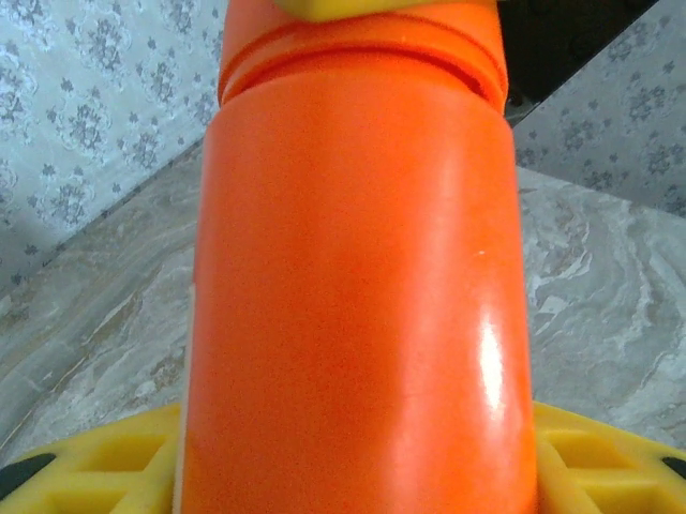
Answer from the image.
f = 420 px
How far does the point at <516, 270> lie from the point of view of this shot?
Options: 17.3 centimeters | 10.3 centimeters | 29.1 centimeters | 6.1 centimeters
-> 6.1 centimeters
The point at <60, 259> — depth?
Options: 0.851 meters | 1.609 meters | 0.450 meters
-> 0.450 meters
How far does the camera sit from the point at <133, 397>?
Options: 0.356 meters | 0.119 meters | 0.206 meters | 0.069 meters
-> 0.356 meters
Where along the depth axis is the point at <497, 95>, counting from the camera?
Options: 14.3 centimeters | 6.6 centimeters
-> 6.6 centimeters
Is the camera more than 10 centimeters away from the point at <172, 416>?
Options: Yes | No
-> No
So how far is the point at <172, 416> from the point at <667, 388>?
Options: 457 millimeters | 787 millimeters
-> 457 millimeters
